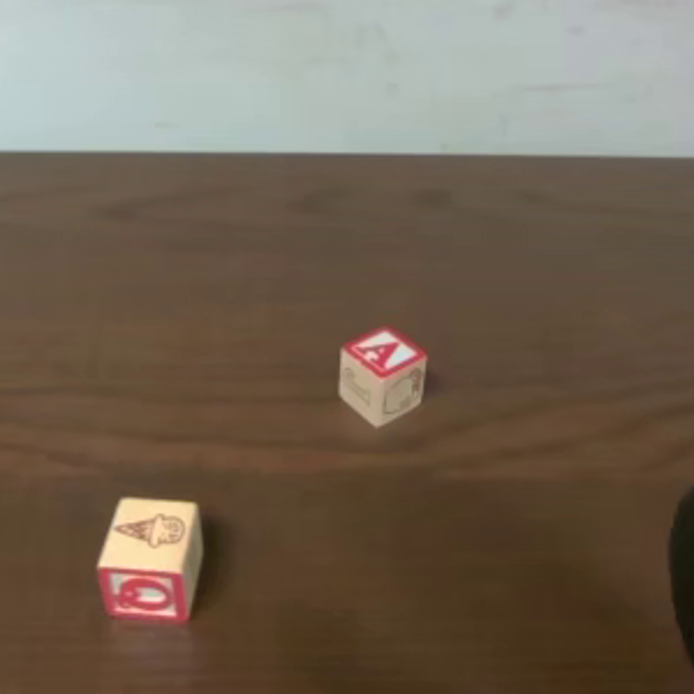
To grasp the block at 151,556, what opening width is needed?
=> My estimate is 3.4 centimeters.
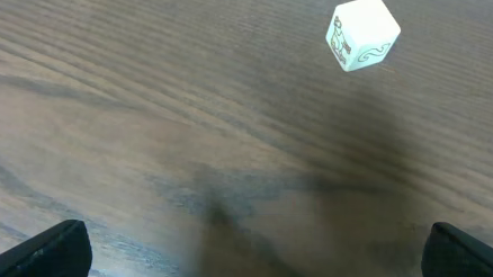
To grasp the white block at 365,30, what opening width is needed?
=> My estimate is 3.9 centimeters.
